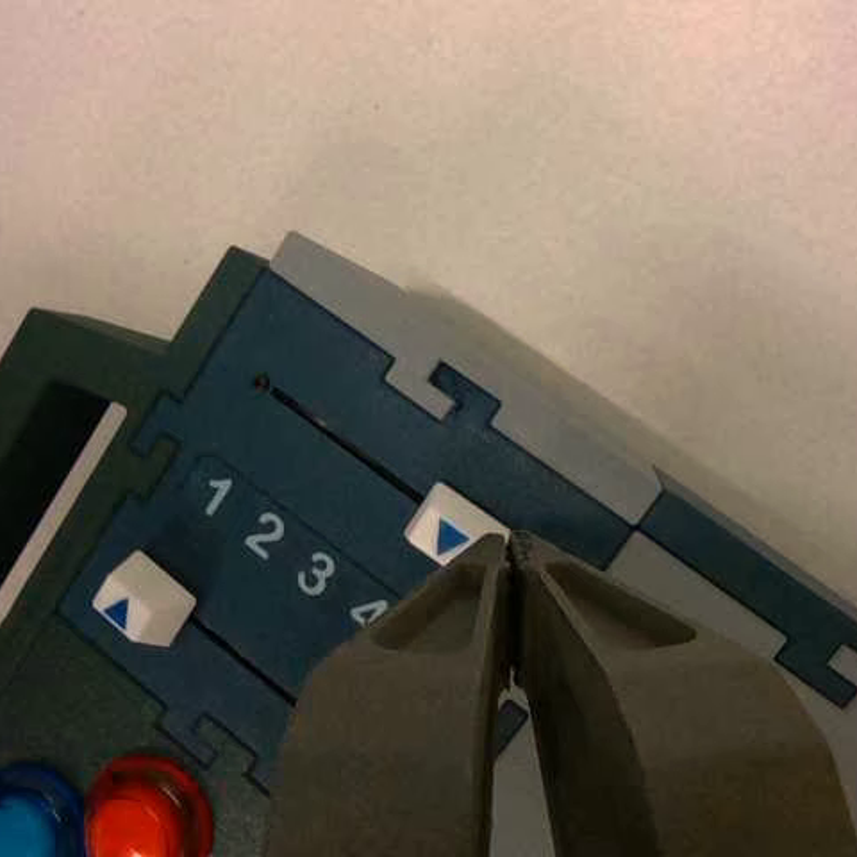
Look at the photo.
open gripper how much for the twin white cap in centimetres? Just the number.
2.1
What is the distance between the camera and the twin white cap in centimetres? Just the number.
16.5
